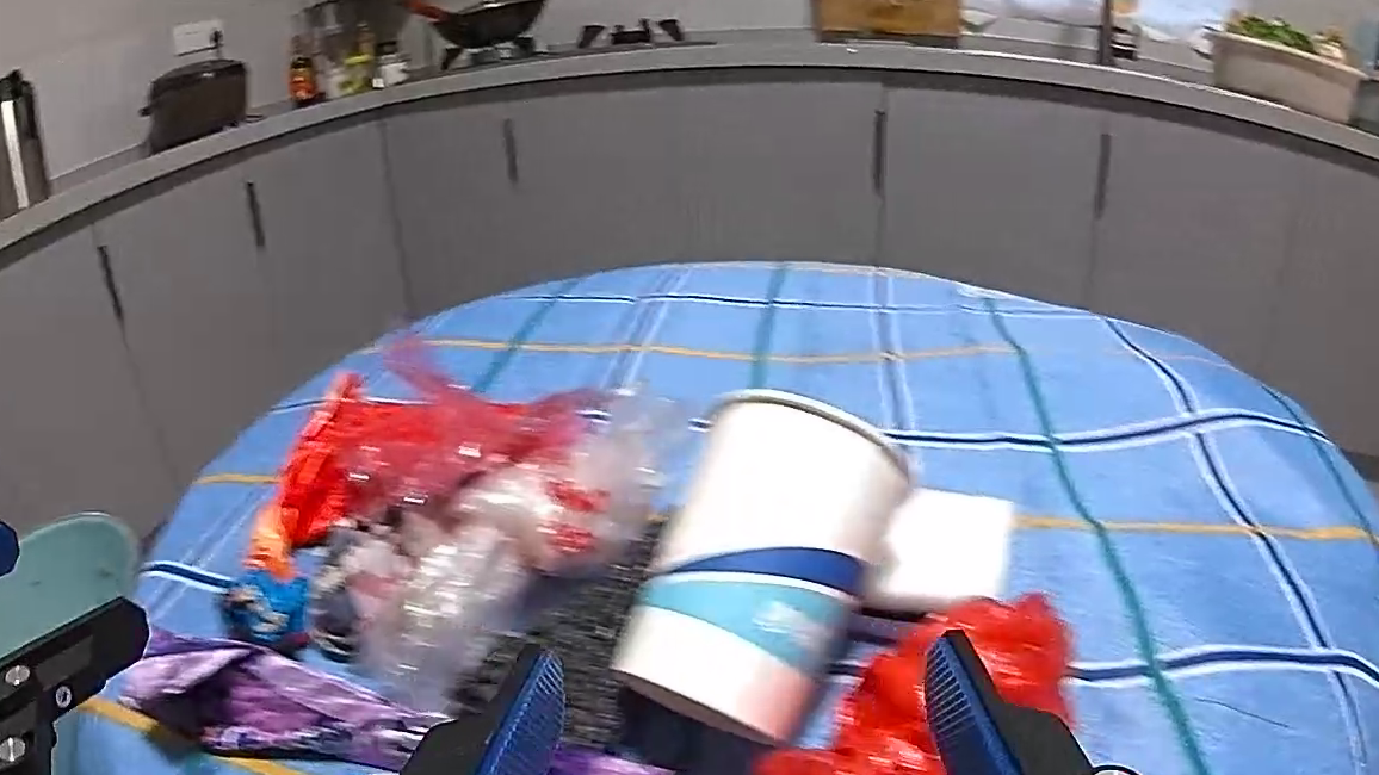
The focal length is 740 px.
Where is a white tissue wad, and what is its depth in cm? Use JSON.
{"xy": [947, 546], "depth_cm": 24.0}
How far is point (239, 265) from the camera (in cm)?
128.8
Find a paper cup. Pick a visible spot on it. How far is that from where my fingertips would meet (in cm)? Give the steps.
Where the fingertips would meet: pixel (740, 668), depth ≈ 12.9 cm
Paper cup: pixel (755, 578), depth ≈ 18.8 cm
Forward = object depth − fingertip depth = 18.8 − 12.9 = 5.9 cm
Right of the fingertips ≈ 0.4 cm
Down from the fingertips ≈ -0.7 cm
Total distance = √(forward² + right² + down²) = √(5.9² + 0.4² + (-0.7)²) = 6.0 cm
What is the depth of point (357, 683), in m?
0.226
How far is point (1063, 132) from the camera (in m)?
1.169
